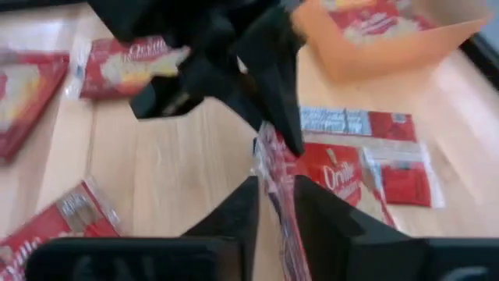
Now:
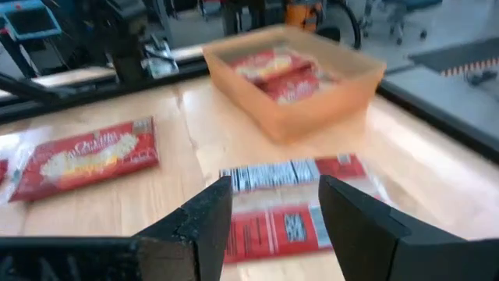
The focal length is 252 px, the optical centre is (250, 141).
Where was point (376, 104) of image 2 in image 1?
[454, 60]
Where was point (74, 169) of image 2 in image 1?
[132, 75]
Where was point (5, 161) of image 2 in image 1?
[66, 52]
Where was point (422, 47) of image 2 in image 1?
out of view
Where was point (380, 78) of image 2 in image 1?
[474, 31]
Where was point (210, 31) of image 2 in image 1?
out of view
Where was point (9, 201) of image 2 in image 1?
[79, 98]
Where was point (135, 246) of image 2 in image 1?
on the gripper
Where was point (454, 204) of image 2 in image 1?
[494, 185]
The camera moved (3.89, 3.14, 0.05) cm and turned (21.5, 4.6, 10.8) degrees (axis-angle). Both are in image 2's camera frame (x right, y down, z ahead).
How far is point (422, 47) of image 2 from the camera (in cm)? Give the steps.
In image 1: out of view, so can't triangulate
Estimated depth: about 260.9 cm
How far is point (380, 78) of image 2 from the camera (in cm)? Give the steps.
In image 1: (474, 31)
Lens distortion: small
Without the rotation = (474, 31) rotated by (-21.5, -4.6, -10.8) degrees = (408, 103)
Parallax in x = 408 - 380 = 28 px
Pixels from centre = 408 - 250 = 158 px
Depth = (focal length * move right - pixels from centre * move ahead) / parallax = (252 * 3.89 - 158 * 0.05) / 28 = (980.28 - 7.9) / 28 = 972.38 / 28 = 34.7 cm
